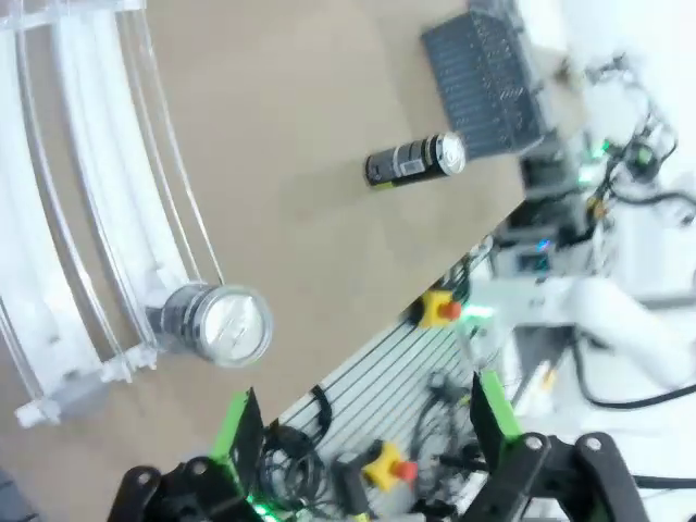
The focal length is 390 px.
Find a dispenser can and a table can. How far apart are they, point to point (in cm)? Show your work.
Dispenser can: at (212, 322), depth ~ 24.3 cm
Table can: at (415, 162), depth ~ 49.6 cm
Gap across the image ~ 25.1 cm
Depth gap = 49.6 - 24.3 = 25.3 cm
Straight-line distance = sqrt(gap across the image**2 + depth gap**2) = sqrt(25.1**2 + 25.3**2) = 35.6 cm
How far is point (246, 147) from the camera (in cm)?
42.3
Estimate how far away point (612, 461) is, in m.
0.09
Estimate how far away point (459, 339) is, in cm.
100.9
